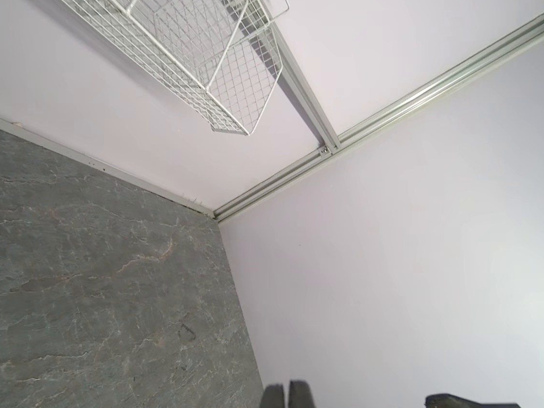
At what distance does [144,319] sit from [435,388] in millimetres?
606

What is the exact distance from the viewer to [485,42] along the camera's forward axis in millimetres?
756

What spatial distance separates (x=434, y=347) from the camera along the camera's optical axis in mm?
689

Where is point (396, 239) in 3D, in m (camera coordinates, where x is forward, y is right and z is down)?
(0.776, 0.301, 0.082)

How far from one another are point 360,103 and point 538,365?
0.63 m

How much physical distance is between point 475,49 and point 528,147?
24.4 cm

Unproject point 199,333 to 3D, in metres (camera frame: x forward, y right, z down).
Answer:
(0.647, -0.144, 0.245)

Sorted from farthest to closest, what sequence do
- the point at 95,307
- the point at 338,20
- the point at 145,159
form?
the point at 145,159 → the point at 338,20 → the point at 95,307

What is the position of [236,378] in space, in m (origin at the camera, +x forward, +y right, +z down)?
(0.685, -0.076, 0.352)

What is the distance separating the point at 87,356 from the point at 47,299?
87 millimetres

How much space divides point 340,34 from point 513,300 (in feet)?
1.98

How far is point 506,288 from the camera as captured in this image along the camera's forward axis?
66.3 cm

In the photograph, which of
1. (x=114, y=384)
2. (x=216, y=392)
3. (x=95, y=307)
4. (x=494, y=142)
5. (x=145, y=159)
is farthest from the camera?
(x=494, y=142)

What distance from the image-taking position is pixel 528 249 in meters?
0.66

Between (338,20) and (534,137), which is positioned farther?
(534,137)

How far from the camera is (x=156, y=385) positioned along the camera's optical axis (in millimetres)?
500

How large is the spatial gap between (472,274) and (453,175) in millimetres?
218

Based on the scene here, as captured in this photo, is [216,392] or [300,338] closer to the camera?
[216,392]

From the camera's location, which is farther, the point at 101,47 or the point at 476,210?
the point at 476,210

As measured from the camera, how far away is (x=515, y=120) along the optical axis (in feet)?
2.40

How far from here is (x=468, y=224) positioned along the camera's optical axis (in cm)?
72.2

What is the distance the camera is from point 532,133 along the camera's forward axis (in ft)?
2.34

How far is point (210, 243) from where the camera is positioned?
850 mm
